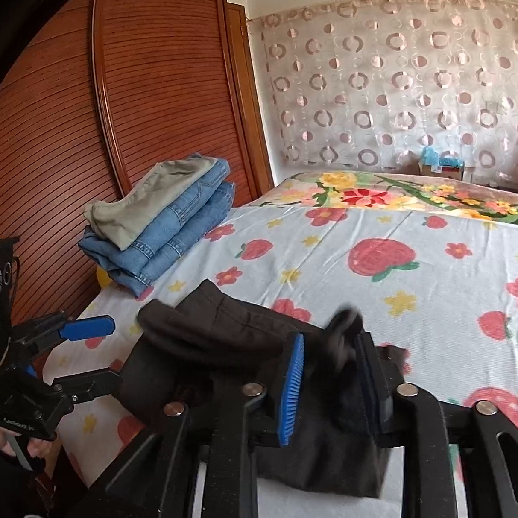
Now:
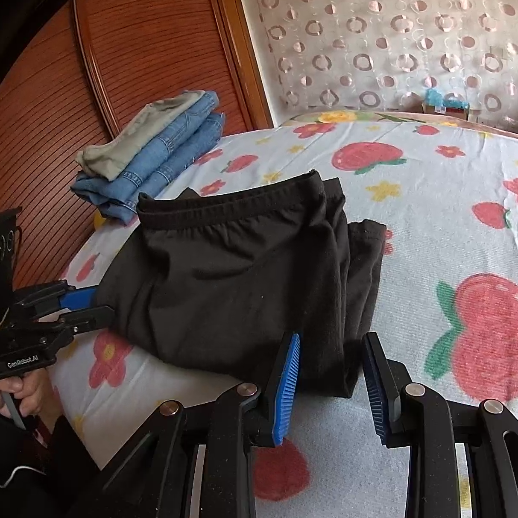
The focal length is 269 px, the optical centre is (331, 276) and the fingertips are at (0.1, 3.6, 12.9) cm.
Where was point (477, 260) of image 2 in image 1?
[481, 375]
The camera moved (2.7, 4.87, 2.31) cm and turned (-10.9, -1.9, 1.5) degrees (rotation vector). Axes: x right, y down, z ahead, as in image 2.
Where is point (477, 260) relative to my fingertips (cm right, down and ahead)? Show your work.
Match in image 1: (481, 375)
Lens distortion: too large to triangulate
Depth by eye ≈ 15.3 cm
Right of the camera ≈ 9.3 cm
Down from the camera ≈ -1.0 cm
Offset = (right, down, depth) − fingertips = (9.3, -1.0, 15.3) − (0.1, 3.6, 12.9) = (9.2, -4.6, 2.4) cm
Would closing now pinch that exact spot? no
